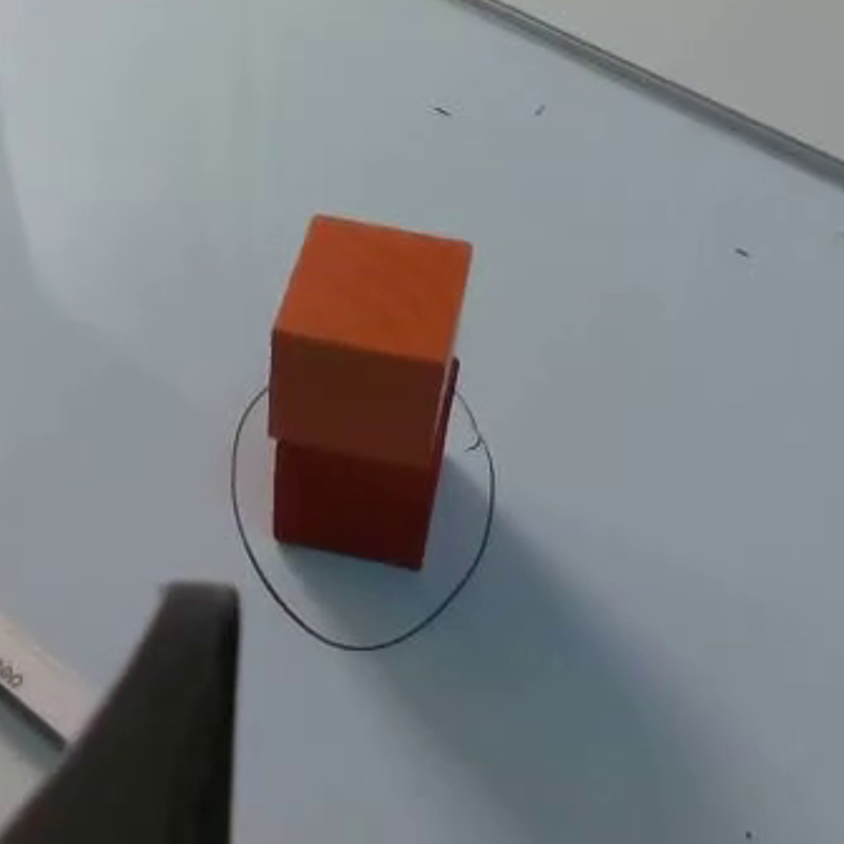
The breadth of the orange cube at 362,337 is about 49mm.
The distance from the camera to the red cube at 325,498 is 467mm.
